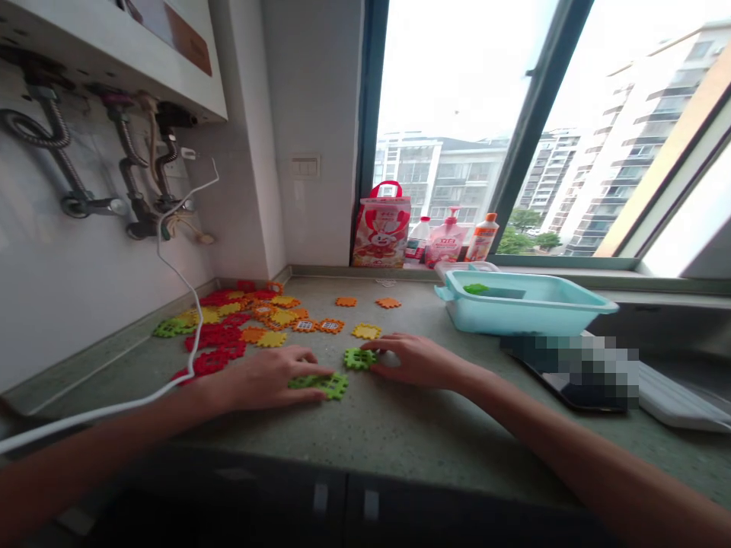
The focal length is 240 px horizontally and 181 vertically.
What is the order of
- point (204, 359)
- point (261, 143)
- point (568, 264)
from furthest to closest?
point (568, 264)
point (261, 143)
point (204, 359)

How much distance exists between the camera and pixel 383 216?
0.693 meters

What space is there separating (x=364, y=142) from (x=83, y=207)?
2.303ft

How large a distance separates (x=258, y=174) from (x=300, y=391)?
0.578 meters

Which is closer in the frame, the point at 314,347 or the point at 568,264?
the point at 314,347

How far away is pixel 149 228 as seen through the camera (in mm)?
366

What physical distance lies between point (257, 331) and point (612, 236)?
1.277m

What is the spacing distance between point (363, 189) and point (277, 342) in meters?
0.657

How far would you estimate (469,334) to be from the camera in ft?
1.761

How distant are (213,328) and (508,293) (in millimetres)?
679

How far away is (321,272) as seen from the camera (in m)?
0.822

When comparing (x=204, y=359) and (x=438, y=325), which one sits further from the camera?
(x=438, y=325)

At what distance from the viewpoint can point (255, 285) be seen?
0.636 m

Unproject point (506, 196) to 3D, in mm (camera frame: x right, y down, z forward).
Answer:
(415, -313, 810)

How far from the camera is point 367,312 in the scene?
57.8 centimetres

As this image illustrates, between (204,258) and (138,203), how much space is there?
267 mm

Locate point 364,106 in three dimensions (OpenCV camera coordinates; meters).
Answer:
(-0.008, -0.612, 0.652)

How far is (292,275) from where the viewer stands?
79.1 cm

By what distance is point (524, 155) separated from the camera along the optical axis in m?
0.749

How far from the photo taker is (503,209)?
827mm

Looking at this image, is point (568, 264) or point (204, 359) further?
point (568, 264)

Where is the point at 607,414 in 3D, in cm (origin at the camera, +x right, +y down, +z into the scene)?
(31.4, 24.8, 38.7)

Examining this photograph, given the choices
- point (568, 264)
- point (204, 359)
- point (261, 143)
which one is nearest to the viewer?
point (204, 359)
